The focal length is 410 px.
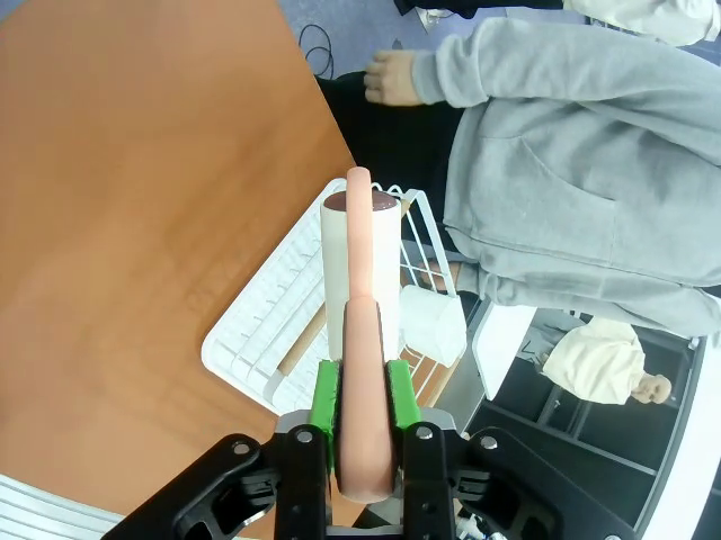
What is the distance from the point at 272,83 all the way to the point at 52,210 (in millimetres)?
277

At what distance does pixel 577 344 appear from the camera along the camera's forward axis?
2.02 metres

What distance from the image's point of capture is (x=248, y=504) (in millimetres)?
96

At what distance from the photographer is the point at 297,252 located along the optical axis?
1.779ft

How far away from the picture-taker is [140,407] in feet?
1.34

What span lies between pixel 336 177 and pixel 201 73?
250 millimetres

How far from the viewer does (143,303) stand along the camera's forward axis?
0.39 meters

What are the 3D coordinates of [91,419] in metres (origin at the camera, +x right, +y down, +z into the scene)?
(-0.292, 0.155, 0.359)

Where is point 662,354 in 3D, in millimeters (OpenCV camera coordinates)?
(4192, 1084, 4472)

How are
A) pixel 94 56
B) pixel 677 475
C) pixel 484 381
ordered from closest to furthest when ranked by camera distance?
pixel 94 56 < pixel 484 381 < pixel 677 475

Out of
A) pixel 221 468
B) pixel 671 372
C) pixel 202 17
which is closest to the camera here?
pixel 221 468

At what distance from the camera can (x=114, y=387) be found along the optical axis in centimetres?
37.7

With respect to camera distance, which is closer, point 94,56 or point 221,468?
point 221,468

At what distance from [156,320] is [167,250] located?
0.254 feet

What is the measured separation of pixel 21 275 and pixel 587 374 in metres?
2.35

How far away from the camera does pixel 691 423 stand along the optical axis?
372.8 centimetres

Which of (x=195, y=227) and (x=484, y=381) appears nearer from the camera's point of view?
(x=195, y=227)

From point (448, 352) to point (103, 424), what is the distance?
548mm

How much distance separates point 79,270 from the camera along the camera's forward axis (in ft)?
1.05

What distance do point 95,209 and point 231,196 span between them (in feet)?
0.52

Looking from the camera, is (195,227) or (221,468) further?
(195,227)

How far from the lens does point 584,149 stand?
49.2 centimetres

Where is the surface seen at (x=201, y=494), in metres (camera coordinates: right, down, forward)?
(-0.037, 0.051, 0.081)
